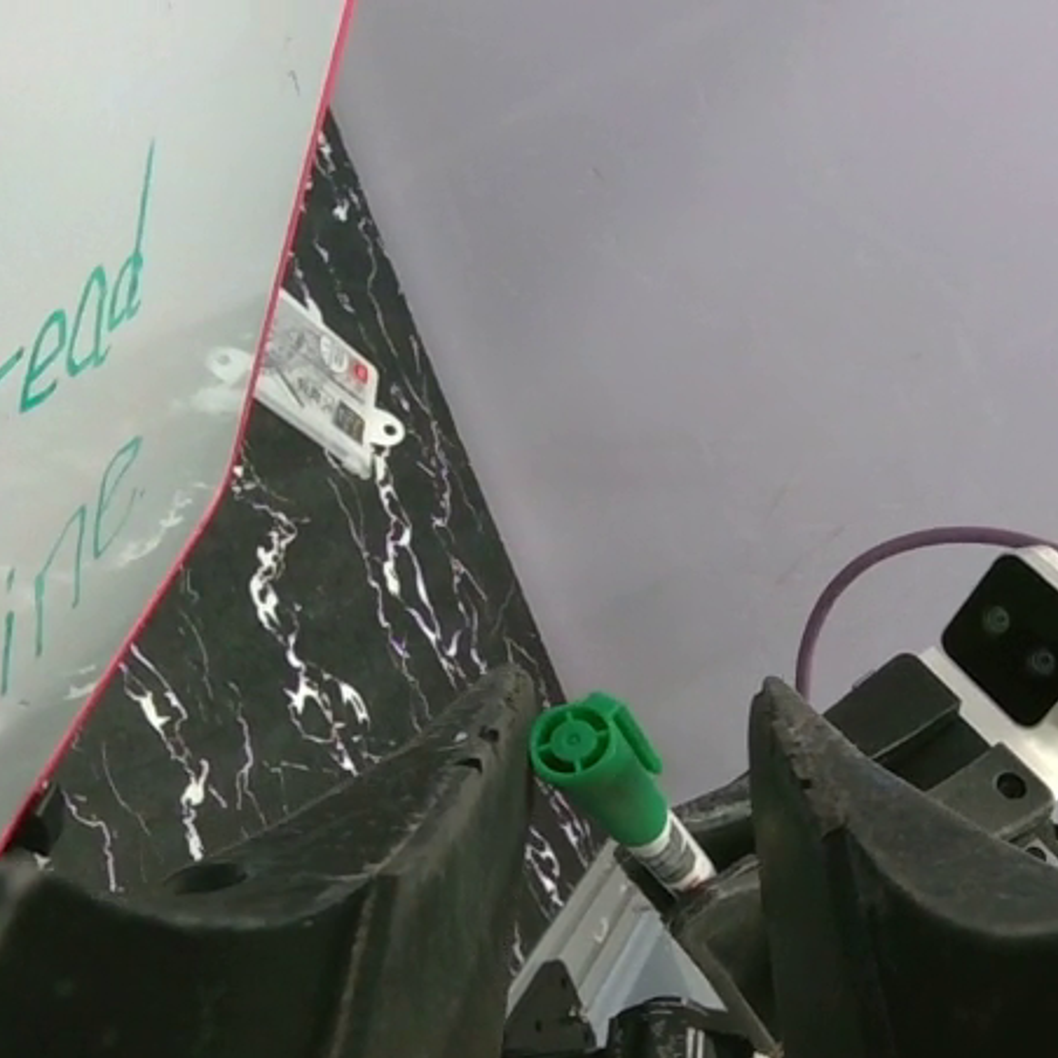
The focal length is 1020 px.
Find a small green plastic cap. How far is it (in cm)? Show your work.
Position in the image: (593, 750)
Endpoints: (572, 802), (642, 732)
Apparent span = sqrt((642 - 572)^2 + (802 - 732)^2) = 99 px
True span: about 1.3 cm
Distance = focal length * true span / apparent span = 1020 * 1.3 / 99 = 13.4 cm
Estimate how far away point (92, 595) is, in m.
0.312
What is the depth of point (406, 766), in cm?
10.0
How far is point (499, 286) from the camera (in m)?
0.704
